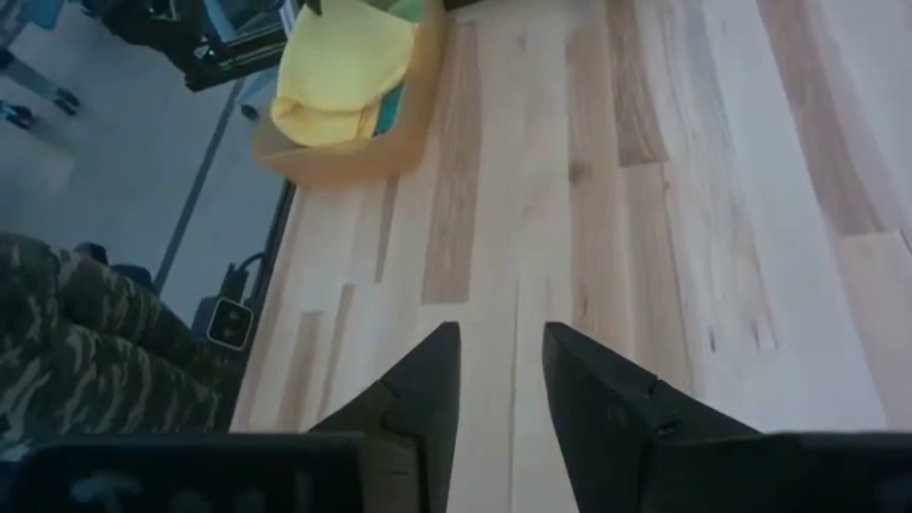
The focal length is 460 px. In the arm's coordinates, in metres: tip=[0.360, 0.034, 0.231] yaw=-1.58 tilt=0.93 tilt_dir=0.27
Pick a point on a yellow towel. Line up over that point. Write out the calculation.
Yellow towel: pixel (346, 56)
Going straight down, the gripper lands at: (602, 458)
Offset right in the picture ≈ -0.188 m
Offset up in the picture ≈ 0.378 m
Picture right, in the arm's axes = (cos(yaw), sin(yaw)) = (cos(-1.58), sin(-1.58)) = (-0.009, -1.000)
Picture up, in the arm's axes = (-sin(yaw), cos(yaw)) = (1.000, -0.009)
Move = offset right · picture right + offset up · picture up = -0.188 · (-0.009, -1.000) + 0.378 · (1.000, -0.009) = (0.380, 0.185) m
Target = tip + move = (0.360, 0.034) + (0.380, 0.185) = (0.740, 0.219) m
Length of the move = √(0.380² + 0.185²) = 0.423 m
Lined up already (within 0.02 m)? 0.423 ≥ 0.02, so no
